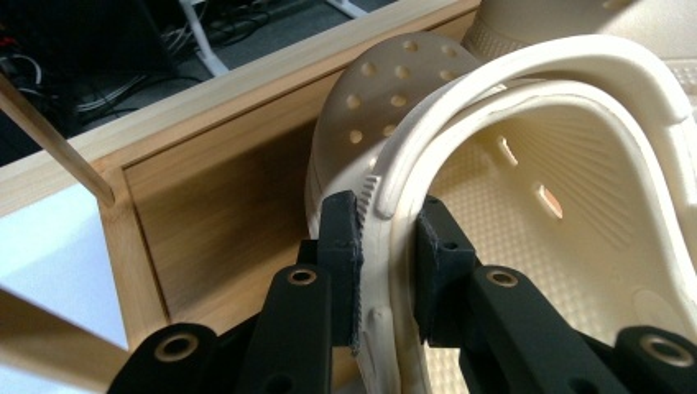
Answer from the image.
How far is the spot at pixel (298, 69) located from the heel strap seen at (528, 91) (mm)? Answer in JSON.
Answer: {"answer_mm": 250}
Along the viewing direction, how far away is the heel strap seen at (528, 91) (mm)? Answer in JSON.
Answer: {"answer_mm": 93}
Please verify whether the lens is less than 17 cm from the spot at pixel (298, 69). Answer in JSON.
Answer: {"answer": false}
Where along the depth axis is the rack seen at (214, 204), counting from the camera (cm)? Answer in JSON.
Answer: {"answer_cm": 23.0}
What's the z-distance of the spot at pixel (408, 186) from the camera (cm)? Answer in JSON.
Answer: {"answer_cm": 8.6}
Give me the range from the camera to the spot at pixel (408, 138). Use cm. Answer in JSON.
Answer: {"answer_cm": 8.6}
